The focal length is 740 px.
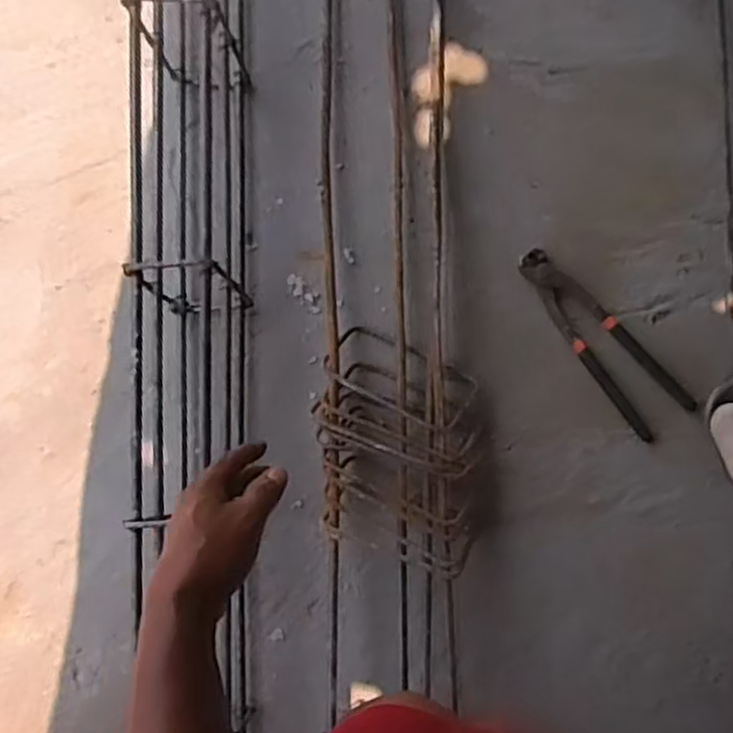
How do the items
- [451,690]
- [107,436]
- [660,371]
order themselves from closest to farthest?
[451,690]
[660,371]
[107,436]

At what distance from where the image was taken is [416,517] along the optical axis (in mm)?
748

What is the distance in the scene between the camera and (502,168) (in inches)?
33.03

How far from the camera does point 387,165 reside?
0.83 m

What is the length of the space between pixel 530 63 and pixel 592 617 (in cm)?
61.0

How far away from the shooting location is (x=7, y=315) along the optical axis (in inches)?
35.06

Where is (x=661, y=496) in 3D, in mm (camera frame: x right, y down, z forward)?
(320, 146, 785)

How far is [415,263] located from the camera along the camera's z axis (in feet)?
2.76

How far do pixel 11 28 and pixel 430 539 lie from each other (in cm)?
75.9

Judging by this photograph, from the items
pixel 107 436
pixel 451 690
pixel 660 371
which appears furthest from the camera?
pixel 107 436

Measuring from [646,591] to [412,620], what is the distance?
10.34 inches

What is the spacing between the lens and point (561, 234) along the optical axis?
83.0cm

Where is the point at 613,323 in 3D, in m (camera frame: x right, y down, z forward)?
(0.262, -0.039, 0.789)

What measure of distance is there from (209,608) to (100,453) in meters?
0.44

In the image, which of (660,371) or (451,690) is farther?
(660,371)

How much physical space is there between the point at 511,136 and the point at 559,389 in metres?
0.28

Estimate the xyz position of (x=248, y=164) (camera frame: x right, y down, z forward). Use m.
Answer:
(-0.129, -0.215, 0.862)

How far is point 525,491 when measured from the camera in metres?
0.80

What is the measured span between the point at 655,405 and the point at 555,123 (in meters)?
0.33

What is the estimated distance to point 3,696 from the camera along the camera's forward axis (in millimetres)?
845

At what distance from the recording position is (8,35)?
3.035 ft

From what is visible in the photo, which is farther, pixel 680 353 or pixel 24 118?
pixel 24 118

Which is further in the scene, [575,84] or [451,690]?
[575,84]
